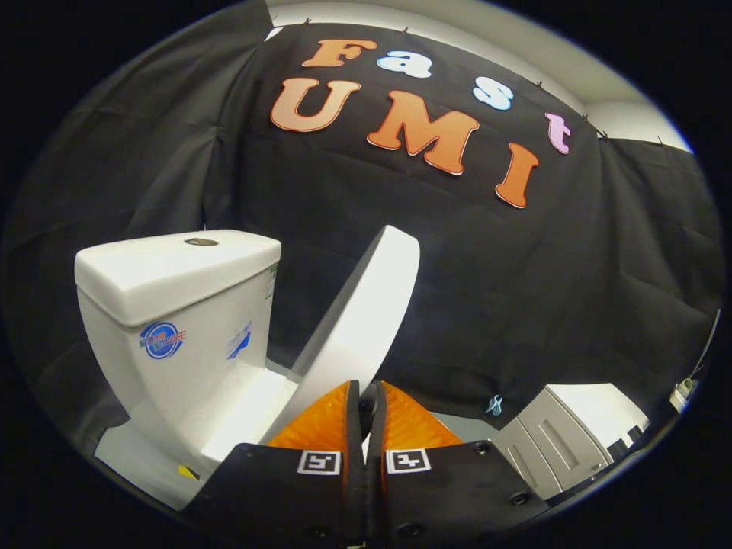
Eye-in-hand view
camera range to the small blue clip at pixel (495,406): 45.5 in
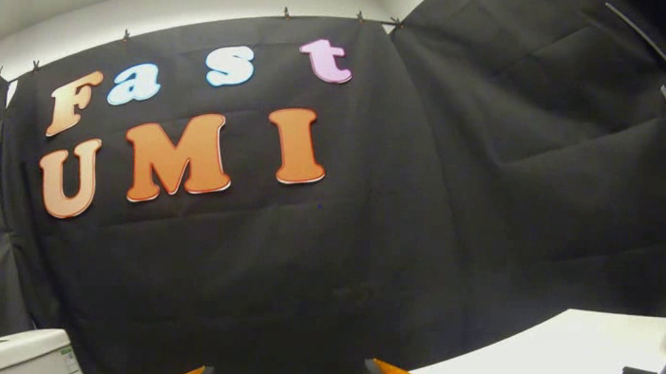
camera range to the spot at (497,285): 42.1 in
